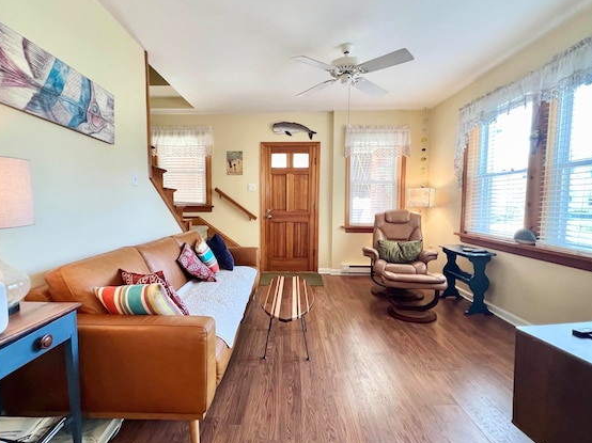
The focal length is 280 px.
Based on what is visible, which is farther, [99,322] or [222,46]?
[222,46]

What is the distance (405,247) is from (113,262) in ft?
10.00

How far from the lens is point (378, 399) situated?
1.67 metres

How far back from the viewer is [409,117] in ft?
14.5

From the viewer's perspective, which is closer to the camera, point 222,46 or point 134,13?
point 134,13

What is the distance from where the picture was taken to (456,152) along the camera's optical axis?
3.62 meters

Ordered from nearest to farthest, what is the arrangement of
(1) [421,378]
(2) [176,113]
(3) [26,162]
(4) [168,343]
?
1. (3) [26,162]
2. (4) [168,343]
3. (1) [421,378]
4. (2) [176,113]

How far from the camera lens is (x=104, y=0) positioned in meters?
1.92

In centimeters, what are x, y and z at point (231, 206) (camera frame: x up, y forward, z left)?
(24, 456, 108)

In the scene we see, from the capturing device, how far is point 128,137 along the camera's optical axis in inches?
92.6

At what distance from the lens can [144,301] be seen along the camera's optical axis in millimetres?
1345

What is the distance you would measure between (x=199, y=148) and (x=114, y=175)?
242cm

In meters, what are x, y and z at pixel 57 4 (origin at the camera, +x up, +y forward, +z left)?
(1.26, 1.59, 1.40)

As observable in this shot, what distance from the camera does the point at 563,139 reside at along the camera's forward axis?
2346 mm

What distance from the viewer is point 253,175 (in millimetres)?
4501

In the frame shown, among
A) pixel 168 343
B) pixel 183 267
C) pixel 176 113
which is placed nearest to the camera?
pixel 168 343

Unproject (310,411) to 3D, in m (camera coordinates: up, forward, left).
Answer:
(-1.07, 1.56, -0.08)

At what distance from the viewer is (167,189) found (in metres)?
3.13

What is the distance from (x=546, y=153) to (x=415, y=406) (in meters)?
2.32

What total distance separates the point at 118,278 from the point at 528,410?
210 cm

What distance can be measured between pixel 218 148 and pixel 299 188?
1451 millimetres

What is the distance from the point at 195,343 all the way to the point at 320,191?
360 centimetres

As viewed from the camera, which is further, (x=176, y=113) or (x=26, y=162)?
(x=176, y=113)
